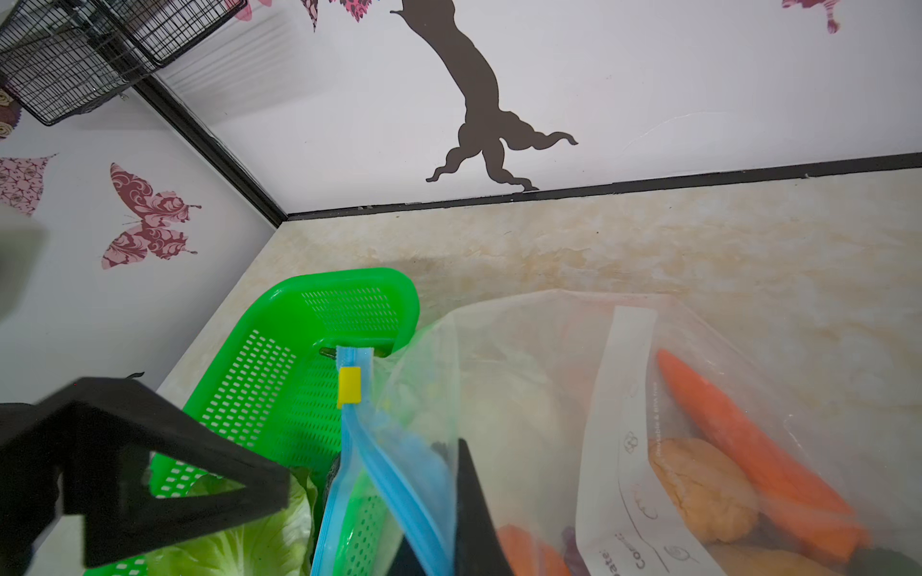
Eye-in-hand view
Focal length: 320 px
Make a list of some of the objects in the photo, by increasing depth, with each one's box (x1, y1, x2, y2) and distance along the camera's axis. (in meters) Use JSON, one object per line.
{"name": "orange carrot", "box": [657, 349, 867, 563], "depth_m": 0.187}
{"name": "brown potato", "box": [649, 438, 759, 543], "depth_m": 0.193}
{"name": "green lettuce", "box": [146, 469, 317, 576], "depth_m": 0.272}
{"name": "green plastic basket", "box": [86, 268, 419, 576], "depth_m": 0.424}

